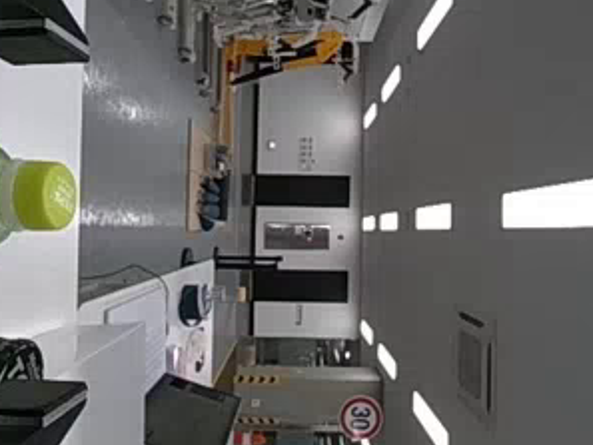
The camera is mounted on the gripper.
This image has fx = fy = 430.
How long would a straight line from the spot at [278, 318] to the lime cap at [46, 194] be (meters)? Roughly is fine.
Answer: 6.0
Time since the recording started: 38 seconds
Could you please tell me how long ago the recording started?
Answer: 38 seconds ago.
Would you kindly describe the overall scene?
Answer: The photo shows a large indoor workspace, turned on its side, with a grey floor and rows of bright ceiling lights. White surfaces and a bottle are close to the camera, while tables, orange equipment and a pale wall with dark panels are further back. A round road-style sign with a red border is also visible.
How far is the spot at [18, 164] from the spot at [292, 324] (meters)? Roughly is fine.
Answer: 6.1
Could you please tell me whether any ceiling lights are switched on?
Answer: Yes, several ceiling lights are glowing.
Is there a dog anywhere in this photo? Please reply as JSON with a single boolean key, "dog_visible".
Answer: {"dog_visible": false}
